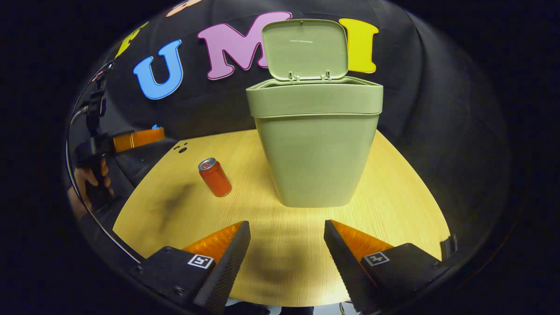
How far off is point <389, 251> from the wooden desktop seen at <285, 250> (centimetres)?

roughly 24.2 centimetres

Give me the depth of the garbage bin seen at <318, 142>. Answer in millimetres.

roughly 209 millimetres

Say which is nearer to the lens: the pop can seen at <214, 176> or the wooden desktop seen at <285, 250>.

the wooden desktop

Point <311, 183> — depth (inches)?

roughly 10.6 inches

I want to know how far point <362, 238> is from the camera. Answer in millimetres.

roughly 92 millimetres

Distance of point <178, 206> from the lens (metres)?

roughly 0.373 metres

